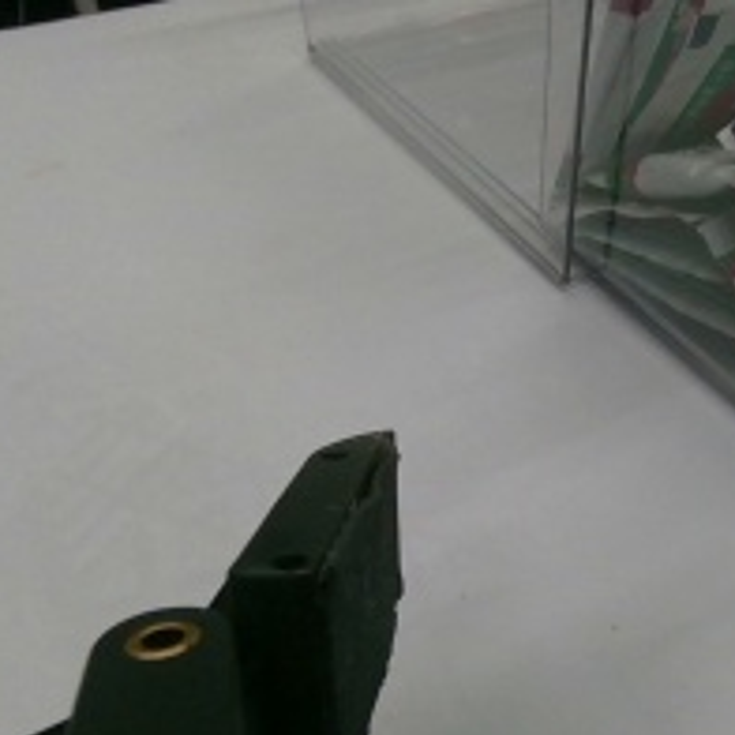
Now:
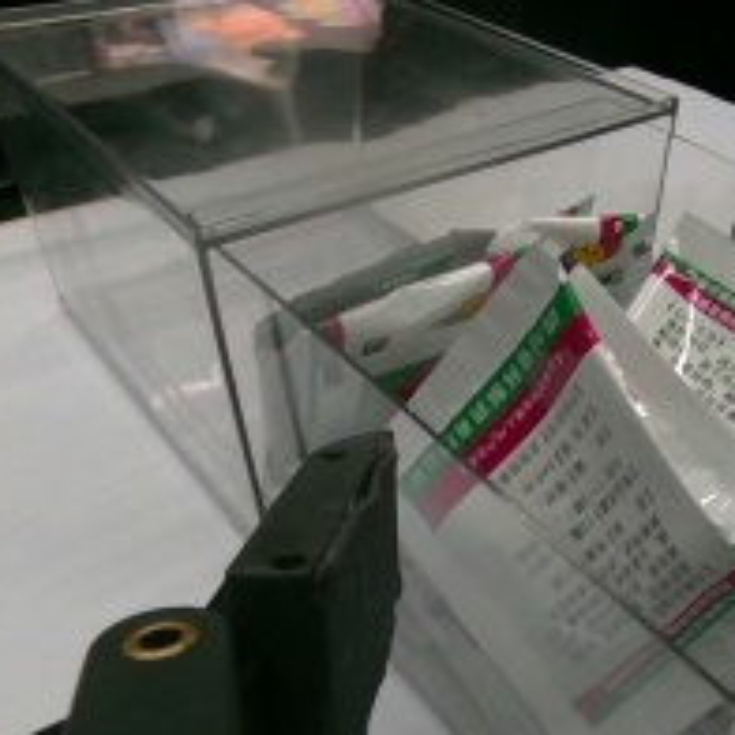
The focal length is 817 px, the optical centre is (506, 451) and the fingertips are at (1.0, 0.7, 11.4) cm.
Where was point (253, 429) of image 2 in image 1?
[554, 136]
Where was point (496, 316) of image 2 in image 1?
out of view
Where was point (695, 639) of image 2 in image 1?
out of view
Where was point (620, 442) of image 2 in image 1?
out of view
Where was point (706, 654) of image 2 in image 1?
out of view
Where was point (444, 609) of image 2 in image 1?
out of view
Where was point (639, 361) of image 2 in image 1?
out of view
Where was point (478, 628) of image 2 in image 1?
out of view
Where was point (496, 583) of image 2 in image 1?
out of view
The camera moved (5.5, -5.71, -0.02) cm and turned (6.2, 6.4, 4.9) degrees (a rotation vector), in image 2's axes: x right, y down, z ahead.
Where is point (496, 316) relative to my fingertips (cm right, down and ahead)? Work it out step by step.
Same point in image 1: out of view, so can't triangulate
Estimated depth ≈ 15.2 cm
Right of the camera = (x - centre x) × depth / focal length = (496 - 506) × 15.2 / 817 = -0.2 cm
Down from the camera = (y - centre y) × depth / focal length = (316 - 451) × 15.2 / 817 = -2.5 cm
From the fingertips = (right, down, depth) - fingertips = (-0.2, -2.5, 15.2) - (1.0, 0.7, 11.4) = (-1.2, -3.2, 3.8) cm
If I closed now, would that point be between the fingertips? no
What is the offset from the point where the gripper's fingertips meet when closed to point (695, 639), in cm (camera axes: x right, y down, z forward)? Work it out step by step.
Same point in image 1: out of view, so can't triangulate
Estimated depth ≈ 13.9 cm
Right of the camera = (x - centre x) × depth / focal length = (695 - 506) × 13.9 / 817 = 3.2 cm
Down from the camera = (y - centre y) × depth / focal length = (639 - 451) × 13.9 / 817 = 3.2 cm
From the fingertips = (right, down, depth) - fingertips = (3.2, 3.2, 13.9) - (1.0, 0.7, 11.4) = (2.2, 2.5, 2.5) cm
If I closed now, would that point be between the fingertips? no
